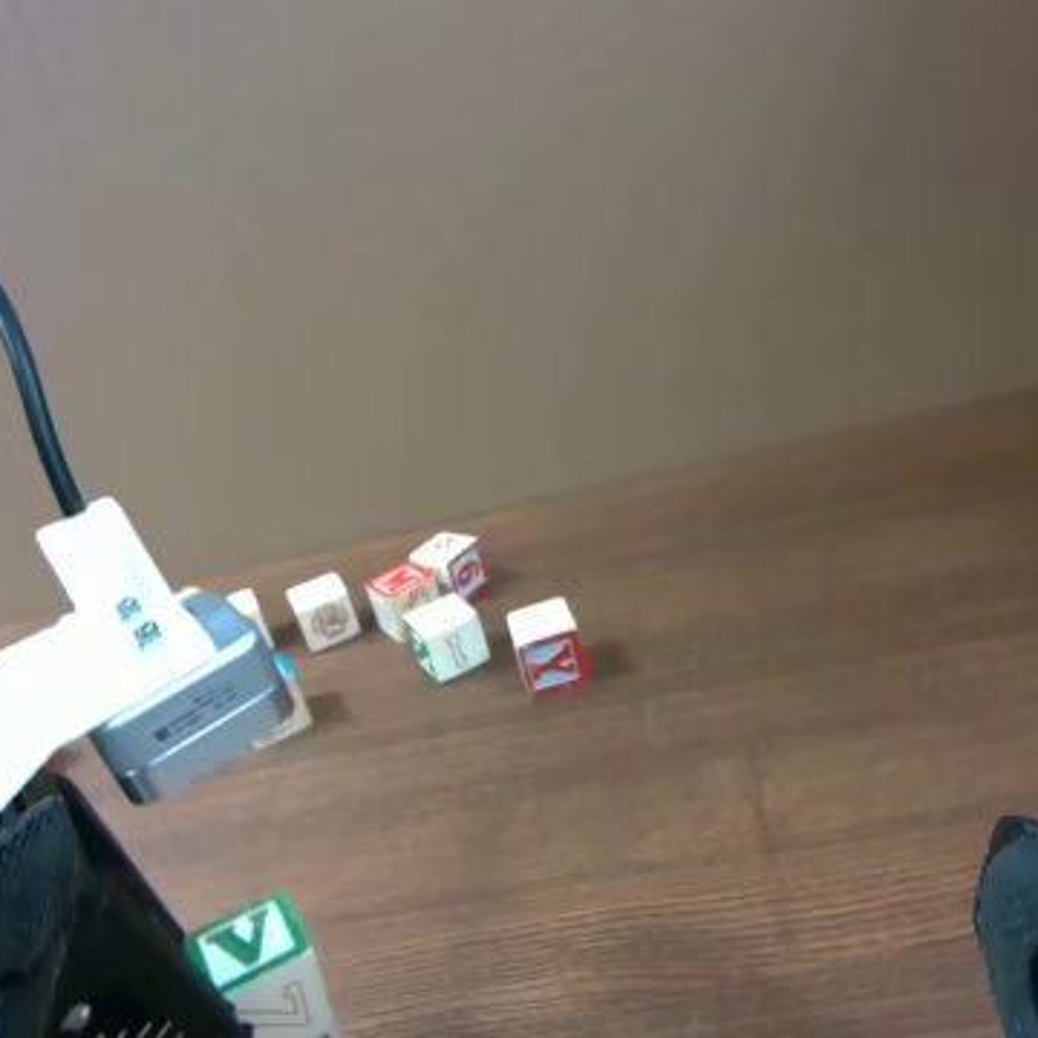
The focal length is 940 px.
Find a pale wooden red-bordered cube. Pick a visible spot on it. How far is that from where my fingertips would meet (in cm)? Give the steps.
Where the fingertips would meet: at (525, 860), depth ≈ 9.5 cm
Pale wooden red-bordered cube: at (546, 635), depth ≈ 43.2 cm
Ahead = object depth - fingertip depth = 43.2 - 9.5 = 33.7 cm
Right of the fingertips ≈ 0.9 cm
Down from the fingertips ≈ 2.0 cm
Total distance = sqrt(ahead^2 + right^2 + down^2) = sqrt(33.7^2 + 0.9^2 + 2.0^2) = 33.8 cm
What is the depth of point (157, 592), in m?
0.219
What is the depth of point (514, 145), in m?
0.549
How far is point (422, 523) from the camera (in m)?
0.651
